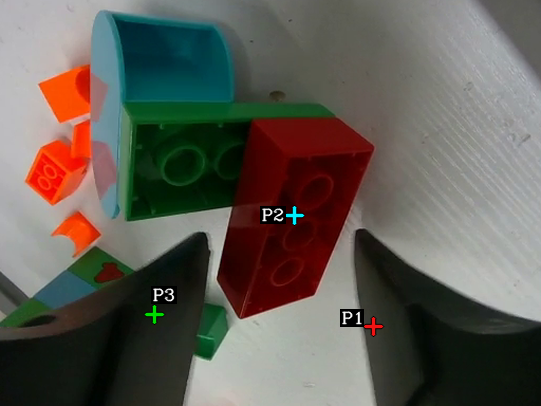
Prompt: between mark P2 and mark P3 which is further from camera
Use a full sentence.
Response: In terms of distance to the camera, between mark P2 and mark P3 the larger belongs to mark P2.

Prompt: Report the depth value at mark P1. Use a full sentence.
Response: Along the camera's viewing axis, mark P1 is 11.0 cm out.

